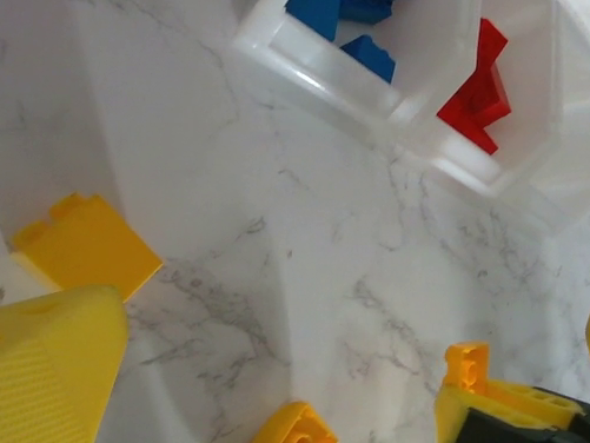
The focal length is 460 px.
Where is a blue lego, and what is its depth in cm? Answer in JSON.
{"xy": [362, 48], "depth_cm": 28.6}
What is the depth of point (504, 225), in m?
0.43
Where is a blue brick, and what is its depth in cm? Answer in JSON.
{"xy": [312, 4], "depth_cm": 26.4}
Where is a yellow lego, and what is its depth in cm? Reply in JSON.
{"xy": [87, 246], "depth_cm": 16.9}
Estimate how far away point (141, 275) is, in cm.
18.0
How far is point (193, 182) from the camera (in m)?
0.23
